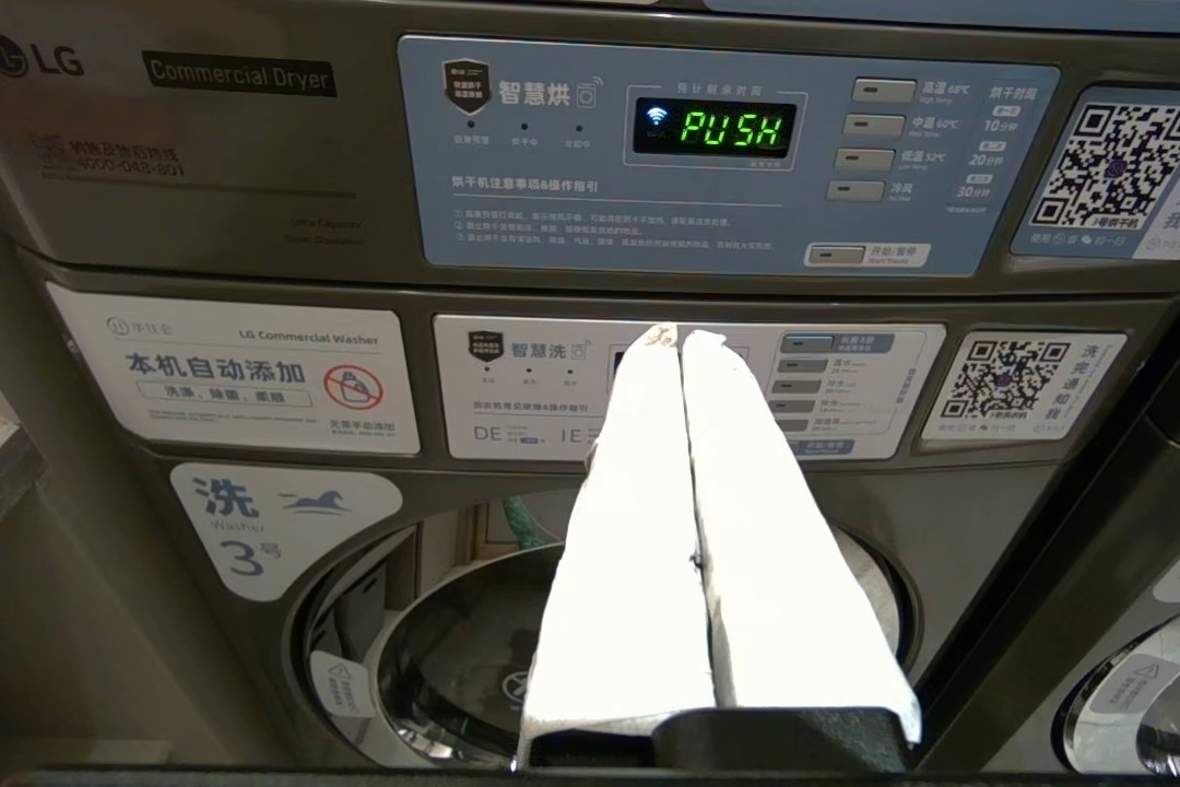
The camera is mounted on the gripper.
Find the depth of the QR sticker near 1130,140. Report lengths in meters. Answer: Looks like 0.341 meters.
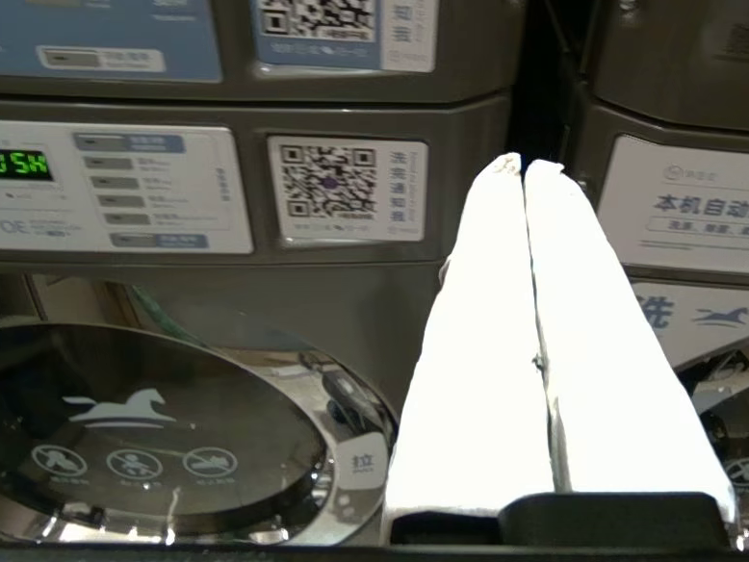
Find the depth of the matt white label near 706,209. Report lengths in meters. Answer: Looks like 0.442 meters.
